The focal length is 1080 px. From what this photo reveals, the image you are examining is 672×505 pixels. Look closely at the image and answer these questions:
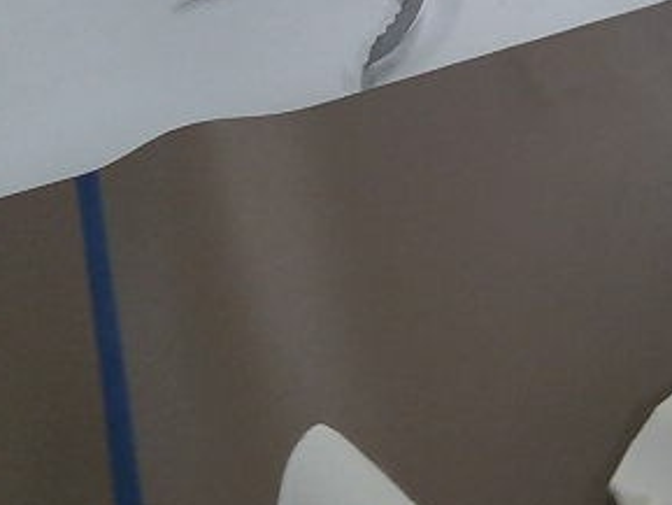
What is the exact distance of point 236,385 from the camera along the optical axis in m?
0.458

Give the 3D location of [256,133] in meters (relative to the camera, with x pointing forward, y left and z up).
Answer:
(0.526, 0.038, 0.057)

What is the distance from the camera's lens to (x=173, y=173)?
0.517m

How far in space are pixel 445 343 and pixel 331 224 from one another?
7.9 cm

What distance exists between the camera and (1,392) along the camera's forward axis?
0.465m

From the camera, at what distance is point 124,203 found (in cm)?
51.0

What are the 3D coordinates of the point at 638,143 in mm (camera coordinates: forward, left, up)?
(503, -144, 52)

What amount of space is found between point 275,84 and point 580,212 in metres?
0.257

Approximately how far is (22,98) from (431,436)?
374 mm

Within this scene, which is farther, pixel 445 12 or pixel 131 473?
pixel 445 12

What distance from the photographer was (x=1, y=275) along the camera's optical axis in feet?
1.624

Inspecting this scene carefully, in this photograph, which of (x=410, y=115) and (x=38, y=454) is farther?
(x=410, y=115)

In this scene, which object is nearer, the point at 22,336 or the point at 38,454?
the point at 38,454

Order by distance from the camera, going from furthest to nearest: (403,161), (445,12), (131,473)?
(445,12) > (403,161) > (131,473)

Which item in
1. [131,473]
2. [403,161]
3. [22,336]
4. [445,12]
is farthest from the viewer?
[445,12]

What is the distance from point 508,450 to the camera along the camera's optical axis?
0.433 metres

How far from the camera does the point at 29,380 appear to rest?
1.531 feet

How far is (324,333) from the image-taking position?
0.467 metres

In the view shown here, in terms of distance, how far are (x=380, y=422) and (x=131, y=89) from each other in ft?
1.063

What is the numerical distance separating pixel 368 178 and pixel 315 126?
4.0 cm

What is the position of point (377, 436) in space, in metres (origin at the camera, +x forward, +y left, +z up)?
(0.441, -0.017, -0.074)

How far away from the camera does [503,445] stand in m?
0.434

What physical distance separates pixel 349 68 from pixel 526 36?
0.117 meters
